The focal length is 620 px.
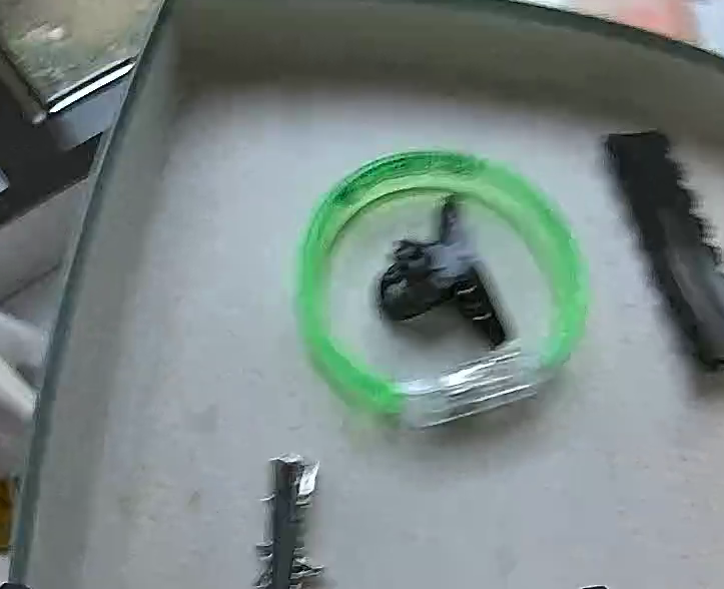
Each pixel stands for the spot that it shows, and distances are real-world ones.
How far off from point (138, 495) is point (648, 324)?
153mm

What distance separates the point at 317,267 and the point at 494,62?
0.094 meters

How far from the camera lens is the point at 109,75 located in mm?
704

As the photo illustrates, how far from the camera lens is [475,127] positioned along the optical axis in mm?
193

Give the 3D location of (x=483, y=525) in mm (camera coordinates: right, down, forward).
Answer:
(32, 58, 148)

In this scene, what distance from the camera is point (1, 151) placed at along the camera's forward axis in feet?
1.956

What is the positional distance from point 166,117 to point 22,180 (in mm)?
579

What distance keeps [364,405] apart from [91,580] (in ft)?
0.293

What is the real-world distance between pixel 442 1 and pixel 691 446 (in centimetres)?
15.0

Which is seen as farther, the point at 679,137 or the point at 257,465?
the point at 679,137

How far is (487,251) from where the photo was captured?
17.5 centimetres

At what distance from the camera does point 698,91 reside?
18.2cm

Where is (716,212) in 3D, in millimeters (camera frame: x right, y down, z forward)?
(120, -33, 186)

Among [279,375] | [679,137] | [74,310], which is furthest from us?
[679,137]

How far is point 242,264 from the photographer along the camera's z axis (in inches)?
6.93

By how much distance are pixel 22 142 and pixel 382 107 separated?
57.2 cm

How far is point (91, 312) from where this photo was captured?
0.150 metres

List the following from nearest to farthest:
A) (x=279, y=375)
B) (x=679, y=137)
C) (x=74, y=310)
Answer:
(x=74, y=310) < (x=279, y=375) < (x=679, y=137)

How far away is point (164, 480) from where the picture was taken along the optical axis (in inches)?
6.05

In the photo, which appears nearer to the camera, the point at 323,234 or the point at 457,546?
the point at 457,546

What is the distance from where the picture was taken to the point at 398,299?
0.160m

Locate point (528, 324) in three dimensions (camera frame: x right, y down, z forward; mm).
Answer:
(46, 7, 167)

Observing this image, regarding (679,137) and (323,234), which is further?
(679,137)
